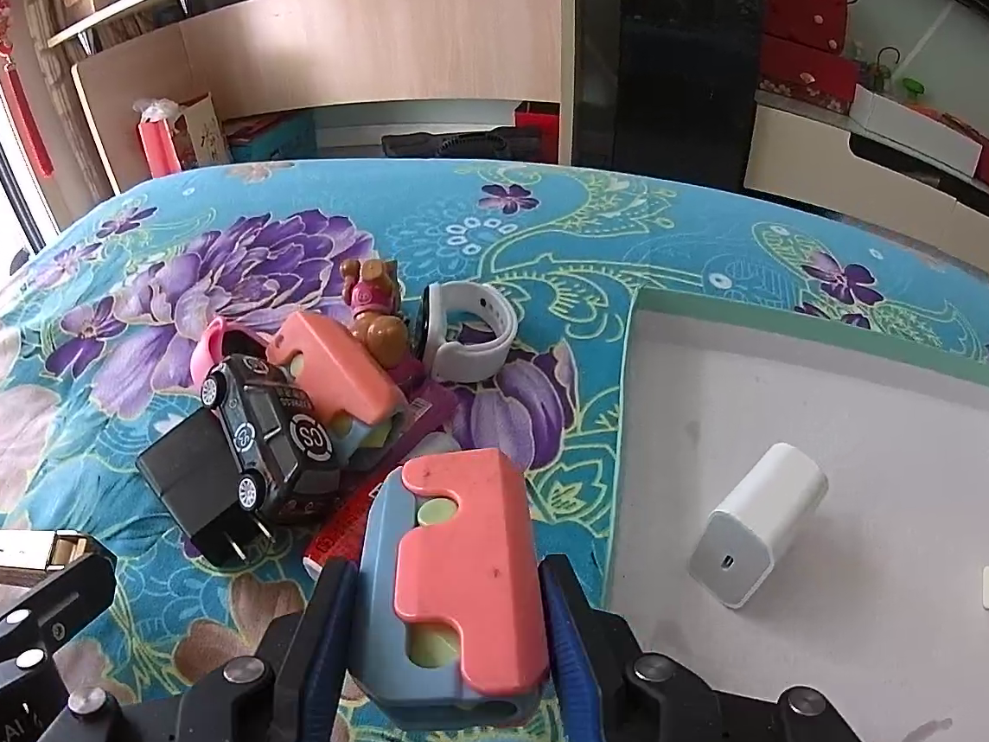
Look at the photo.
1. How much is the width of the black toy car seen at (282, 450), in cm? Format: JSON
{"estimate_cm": 3.2}
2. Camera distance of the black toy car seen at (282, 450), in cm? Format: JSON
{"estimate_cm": 16.9}
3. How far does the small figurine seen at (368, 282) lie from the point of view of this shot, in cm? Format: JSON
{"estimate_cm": 22.8}
